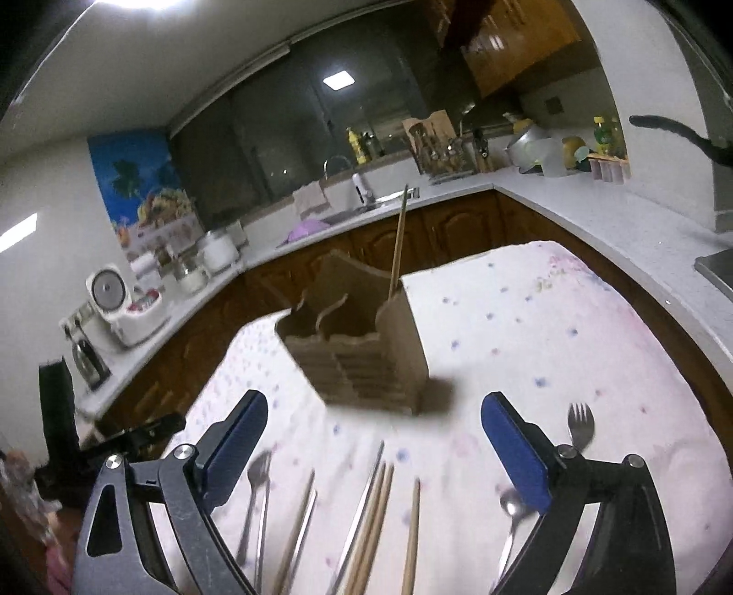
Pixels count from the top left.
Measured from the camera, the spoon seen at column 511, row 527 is 15.8 cm away.
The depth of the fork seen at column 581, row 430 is 19.6 cm.
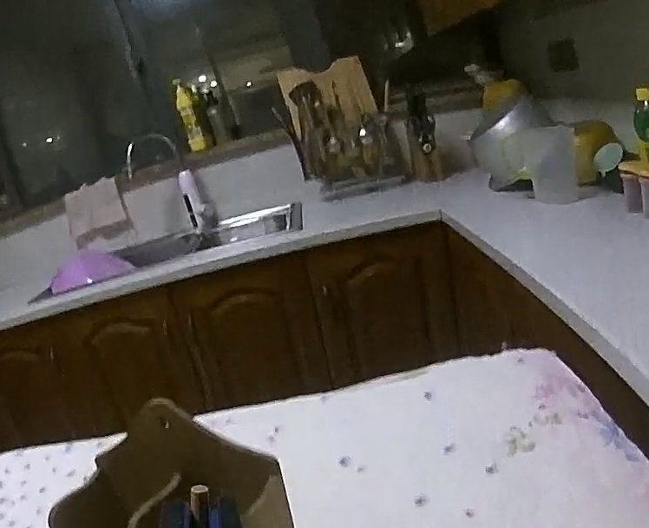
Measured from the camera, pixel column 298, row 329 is 135.0 cm away.
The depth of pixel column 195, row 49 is 183.0 cm.
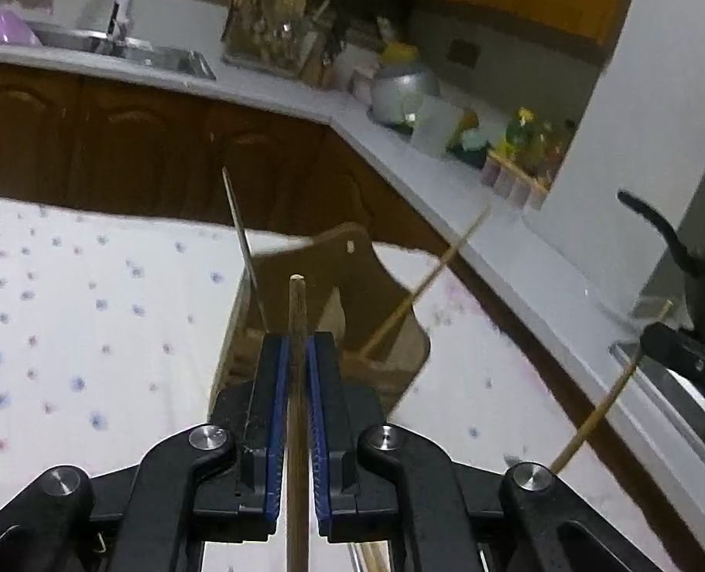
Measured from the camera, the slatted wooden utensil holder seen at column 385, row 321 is 40.2 cm away.
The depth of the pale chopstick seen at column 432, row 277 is 39.7 cm.
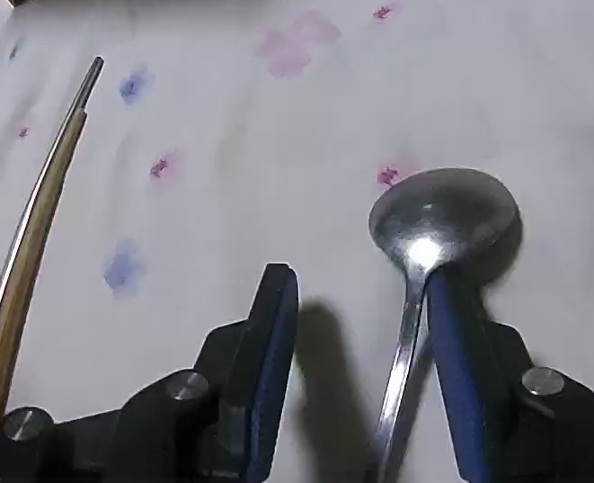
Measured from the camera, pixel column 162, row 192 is 16.8 cm away.
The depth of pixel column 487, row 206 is 12.3 cm.
